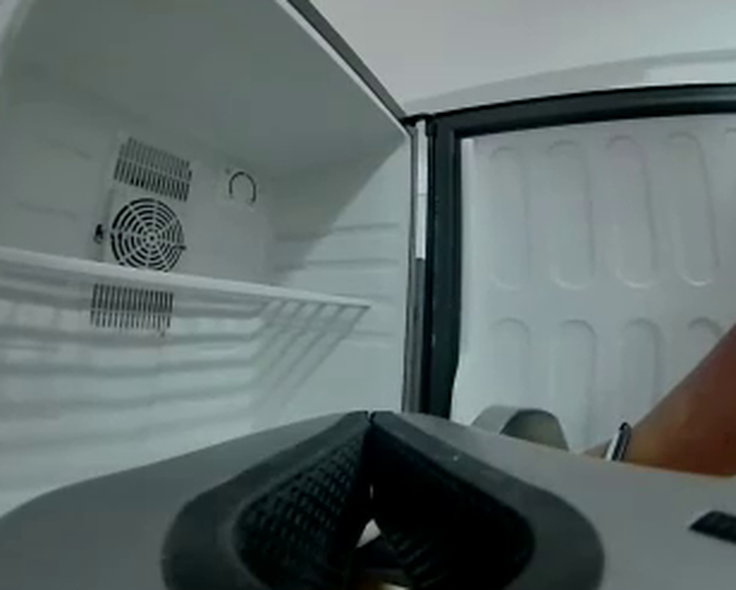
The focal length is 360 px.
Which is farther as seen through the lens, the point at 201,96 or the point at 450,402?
the point at 450,402

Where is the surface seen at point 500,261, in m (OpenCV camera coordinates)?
(0.144, -0.034, 0.377)

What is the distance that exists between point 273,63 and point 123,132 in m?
0.184

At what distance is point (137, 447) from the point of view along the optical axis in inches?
13.74

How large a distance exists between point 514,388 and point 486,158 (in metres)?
0.257

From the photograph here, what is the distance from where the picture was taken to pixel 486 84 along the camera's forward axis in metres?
2.012

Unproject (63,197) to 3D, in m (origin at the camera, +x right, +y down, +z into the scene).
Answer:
(-0.288, -0.083, 0.273)

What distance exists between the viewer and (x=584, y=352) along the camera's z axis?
0.336m

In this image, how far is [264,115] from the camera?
35.7cm

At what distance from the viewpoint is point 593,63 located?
5.391ft

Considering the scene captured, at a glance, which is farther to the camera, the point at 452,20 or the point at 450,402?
the point at 452,20

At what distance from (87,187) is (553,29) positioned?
8.429 feet

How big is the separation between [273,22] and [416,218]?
10.14 inches

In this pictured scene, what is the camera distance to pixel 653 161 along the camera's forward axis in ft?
0.994

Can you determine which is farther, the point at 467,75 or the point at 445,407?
the point at 467,75

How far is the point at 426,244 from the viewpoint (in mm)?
408

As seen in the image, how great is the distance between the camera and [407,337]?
41.2cm

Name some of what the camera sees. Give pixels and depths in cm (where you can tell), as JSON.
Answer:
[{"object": "wire shelf", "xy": [189, 283]}, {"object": "open white fridge", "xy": [223, 87], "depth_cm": 30.4}]
